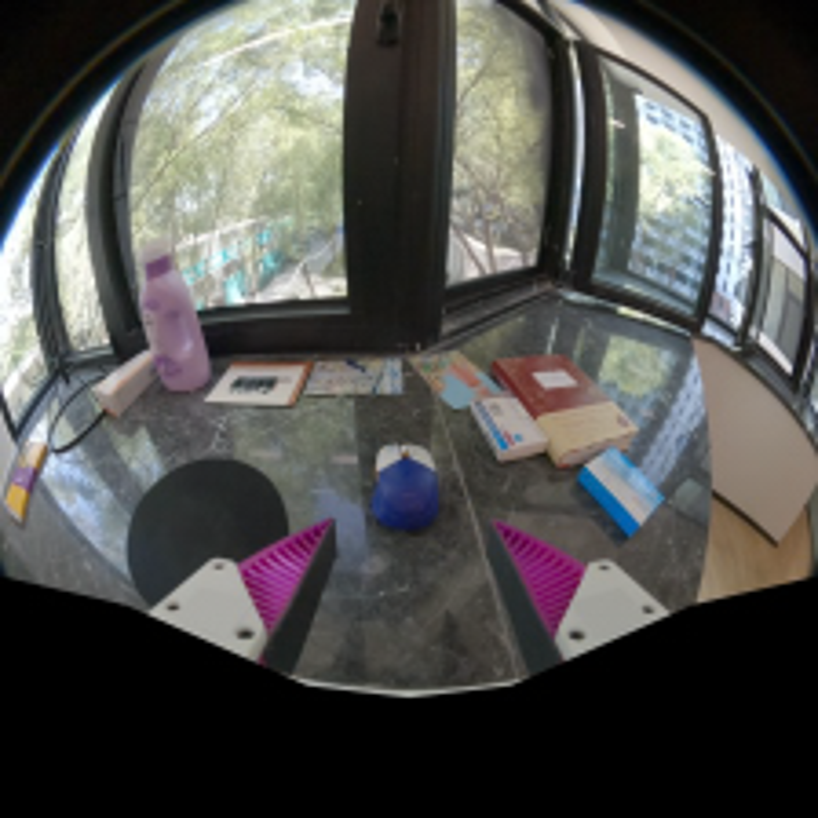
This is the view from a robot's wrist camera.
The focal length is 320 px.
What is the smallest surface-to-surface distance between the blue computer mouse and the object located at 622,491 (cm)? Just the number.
17
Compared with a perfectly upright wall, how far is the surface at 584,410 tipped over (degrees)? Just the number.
89
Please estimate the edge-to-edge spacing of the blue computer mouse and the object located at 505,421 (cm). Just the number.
8
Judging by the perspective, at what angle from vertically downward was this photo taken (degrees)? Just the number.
52
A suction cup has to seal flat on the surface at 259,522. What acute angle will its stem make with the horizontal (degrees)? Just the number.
90
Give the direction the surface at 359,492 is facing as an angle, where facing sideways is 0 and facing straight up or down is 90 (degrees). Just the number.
90
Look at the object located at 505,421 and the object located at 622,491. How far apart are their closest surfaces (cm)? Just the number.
6
